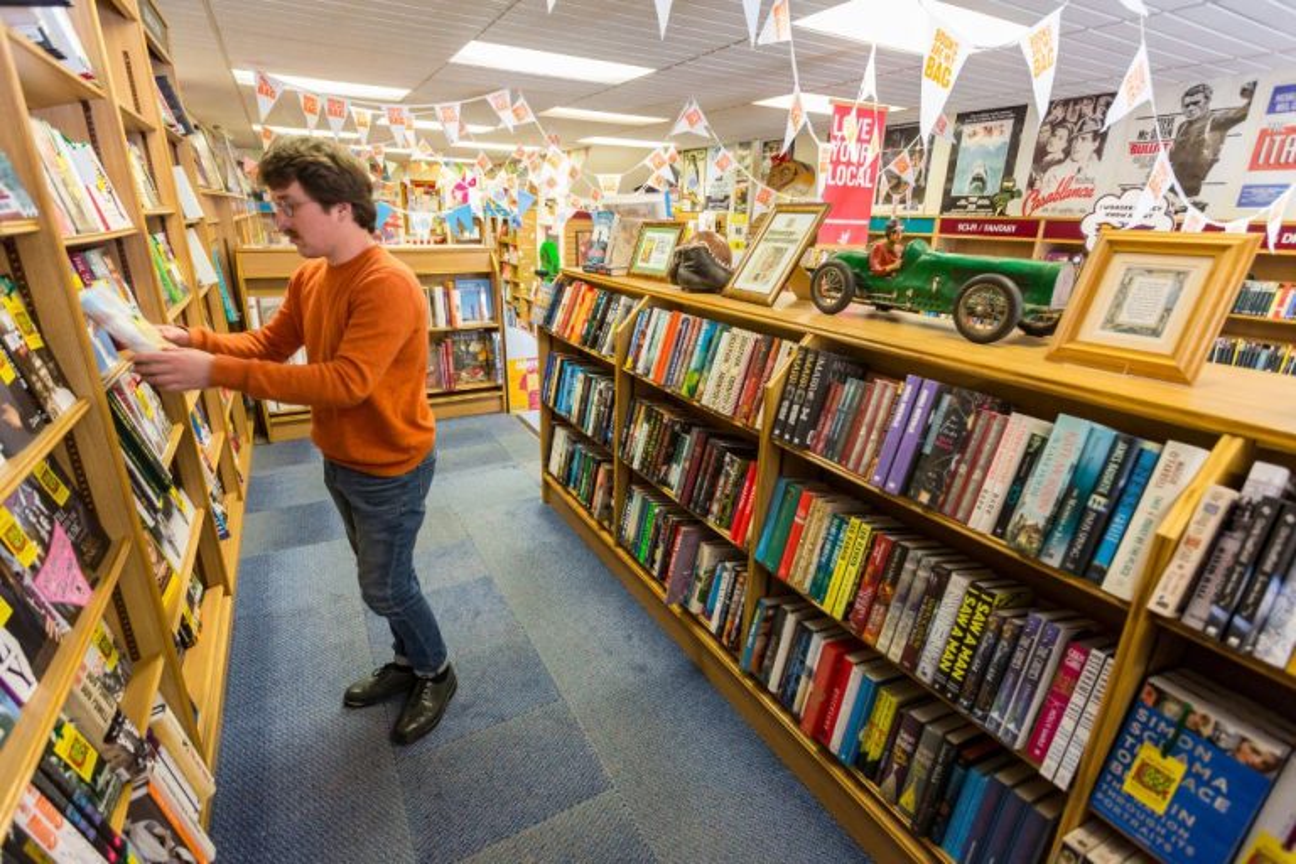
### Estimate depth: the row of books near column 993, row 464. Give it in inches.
51.2

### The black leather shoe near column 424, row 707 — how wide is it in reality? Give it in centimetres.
10.0

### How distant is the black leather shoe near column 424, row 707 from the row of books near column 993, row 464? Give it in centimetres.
153.2

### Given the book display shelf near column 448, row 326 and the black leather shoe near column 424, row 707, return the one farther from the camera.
book display shelf

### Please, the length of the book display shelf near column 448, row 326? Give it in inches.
60.3

